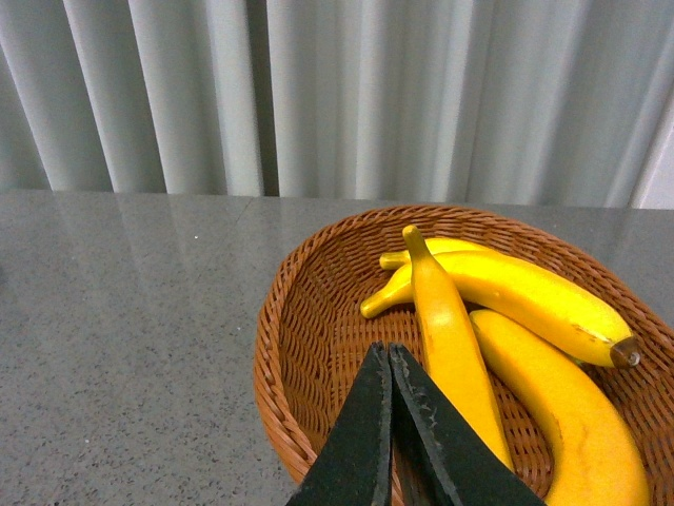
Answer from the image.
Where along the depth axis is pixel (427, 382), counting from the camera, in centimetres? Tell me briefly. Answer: Seen from the camera, pixel (427, 382) lies at a depth of 7.9 cm.
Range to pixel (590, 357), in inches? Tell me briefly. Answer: In camera coordinates, pixel (590, 357) has a depth of 9.3 in.
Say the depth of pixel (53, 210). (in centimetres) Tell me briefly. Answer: Along the camera's viewing axis, pixel (53, 210) is 57.7 cm out.
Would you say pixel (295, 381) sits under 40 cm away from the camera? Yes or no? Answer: Yes
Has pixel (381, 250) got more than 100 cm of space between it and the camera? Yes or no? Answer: No
